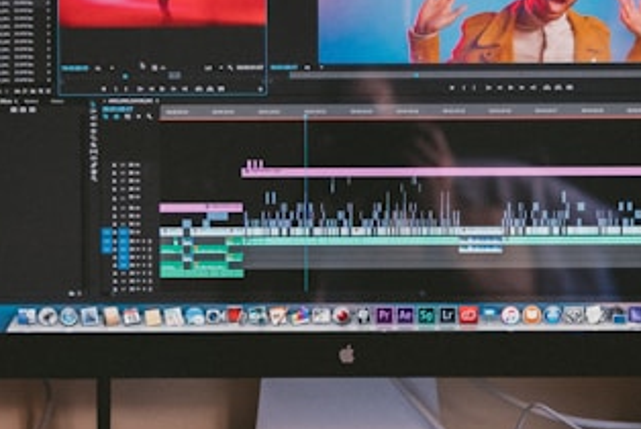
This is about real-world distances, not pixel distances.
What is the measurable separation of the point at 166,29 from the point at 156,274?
0.68 ft

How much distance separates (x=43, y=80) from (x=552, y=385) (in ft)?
1.89

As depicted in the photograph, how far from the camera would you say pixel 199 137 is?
1.03m

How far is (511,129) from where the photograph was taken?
102 cm

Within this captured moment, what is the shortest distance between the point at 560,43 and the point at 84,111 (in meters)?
0.41

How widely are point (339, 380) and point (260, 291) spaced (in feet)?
0.54

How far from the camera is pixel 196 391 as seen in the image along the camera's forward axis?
122cm

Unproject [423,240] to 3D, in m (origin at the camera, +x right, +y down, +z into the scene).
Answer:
(0.09, 0.02, 1.02)

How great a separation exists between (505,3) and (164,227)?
35 cm

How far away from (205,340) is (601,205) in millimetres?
354

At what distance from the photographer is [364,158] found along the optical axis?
102 cm

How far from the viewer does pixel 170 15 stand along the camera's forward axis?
40.6 inches

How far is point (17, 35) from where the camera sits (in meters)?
1.03

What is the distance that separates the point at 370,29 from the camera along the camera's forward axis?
1027 mm

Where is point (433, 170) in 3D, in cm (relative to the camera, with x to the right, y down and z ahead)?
(10, -4, 102)

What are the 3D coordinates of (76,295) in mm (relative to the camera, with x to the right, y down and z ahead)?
(-206, 68, 1028)

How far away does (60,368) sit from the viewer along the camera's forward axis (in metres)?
1.02

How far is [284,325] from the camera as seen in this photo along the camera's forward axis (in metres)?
1.02
